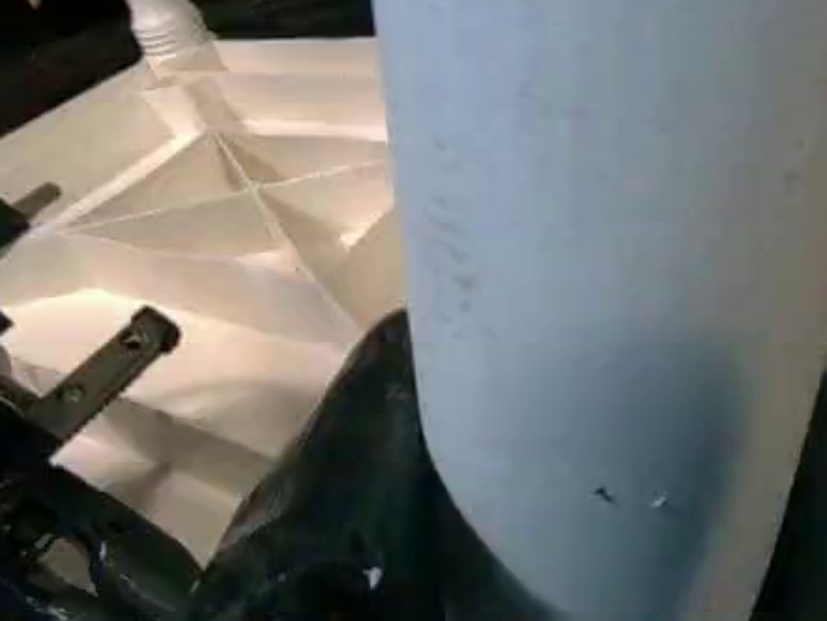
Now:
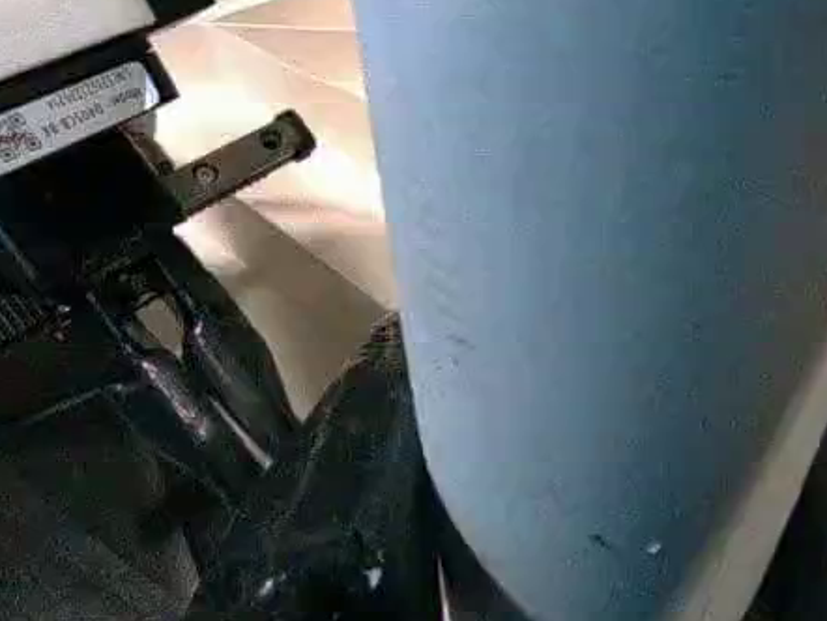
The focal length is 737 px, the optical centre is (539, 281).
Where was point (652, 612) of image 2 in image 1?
on the gripper
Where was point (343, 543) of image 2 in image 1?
on the gripper
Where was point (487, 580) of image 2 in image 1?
on the gripper
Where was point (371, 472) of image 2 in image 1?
on the gripper
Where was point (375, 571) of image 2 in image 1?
on the gripper
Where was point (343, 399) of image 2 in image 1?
on the gripper
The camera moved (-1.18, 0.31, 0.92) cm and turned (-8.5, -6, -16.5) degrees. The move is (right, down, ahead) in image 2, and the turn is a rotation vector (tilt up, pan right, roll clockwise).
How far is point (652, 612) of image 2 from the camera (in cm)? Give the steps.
In image 1: it moves with the camera, so can't triangulate
Depth: about 7.1 cm
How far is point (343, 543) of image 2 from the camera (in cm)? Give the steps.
In image 1: it moves with the camera, so can't triangulate
Depth: about 6.0 cm
